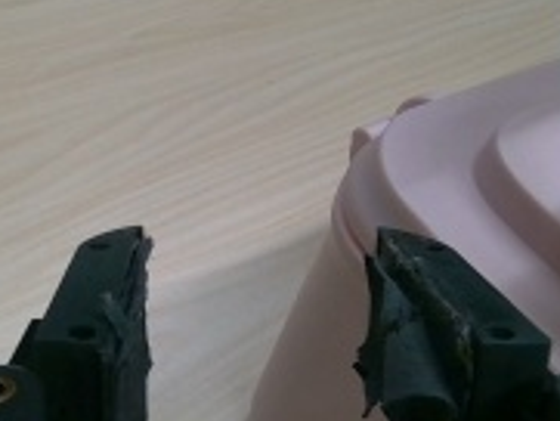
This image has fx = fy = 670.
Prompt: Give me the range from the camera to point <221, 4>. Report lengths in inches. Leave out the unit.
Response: 17.9

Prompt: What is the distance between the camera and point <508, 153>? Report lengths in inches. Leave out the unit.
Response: 6.0

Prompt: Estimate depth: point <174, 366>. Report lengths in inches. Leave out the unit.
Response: 10.6

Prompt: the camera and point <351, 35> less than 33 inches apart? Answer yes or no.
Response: yes

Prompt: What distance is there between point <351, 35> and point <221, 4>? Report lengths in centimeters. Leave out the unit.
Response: 8.9

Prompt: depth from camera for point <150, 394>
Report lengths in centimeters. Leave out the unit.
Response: 25.9

